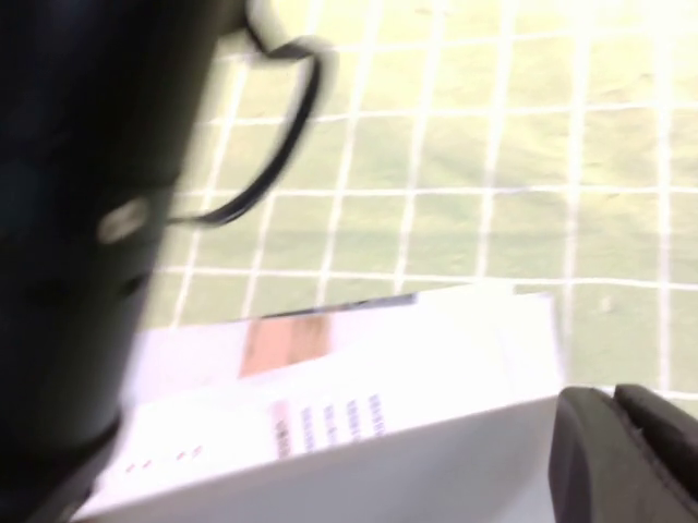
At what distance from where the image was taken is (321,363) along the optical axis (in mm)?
321

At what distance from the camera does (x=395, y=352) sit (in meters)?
0.313

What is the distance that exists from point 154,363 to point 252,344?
5.5cm

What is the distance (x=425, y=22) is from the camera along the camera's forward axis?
1.293 feet

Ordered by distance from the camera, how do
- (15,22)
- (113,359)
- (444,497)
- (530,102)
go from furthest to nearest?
(530,102) → (444,497) → (113,359) → (15,22)

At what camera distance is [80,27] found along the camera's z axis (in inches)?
4.24

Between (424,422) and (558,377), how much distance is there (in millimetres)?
62

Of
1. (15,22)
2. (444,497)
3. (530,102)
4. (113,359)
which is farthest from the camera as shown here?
(530,102)

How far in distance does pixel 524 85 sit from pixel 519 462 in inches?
7.80

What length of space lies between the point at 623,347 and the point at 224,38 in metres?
0.229

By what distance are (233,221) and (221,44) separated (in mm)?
251

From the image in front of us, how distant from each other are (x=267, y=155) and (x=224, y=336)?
112mm

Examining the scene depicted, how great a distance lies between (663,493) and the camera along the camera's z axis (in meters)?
0.078

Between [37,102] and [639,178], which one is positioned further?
[639,178]

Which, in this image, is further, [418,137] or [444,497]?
[418,137]

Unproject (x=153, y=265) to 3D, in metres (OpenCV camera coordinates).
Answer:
(-0.040, -0.001, 0.137)

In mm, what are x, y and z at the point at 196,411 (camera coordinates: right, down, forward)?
(-74, 71, 330)

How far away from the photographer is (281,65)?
16.17 inches

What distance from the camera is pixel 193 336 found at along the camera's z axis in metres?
0.348

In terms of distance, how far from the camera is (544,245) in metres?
0.317

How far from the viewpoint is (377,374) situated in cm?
31.1

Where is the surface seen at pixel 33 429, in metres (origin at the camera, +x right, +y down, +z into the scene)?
(-0.060, 0.031, 0.128)

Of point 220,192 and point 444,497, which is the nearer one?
point 444,497
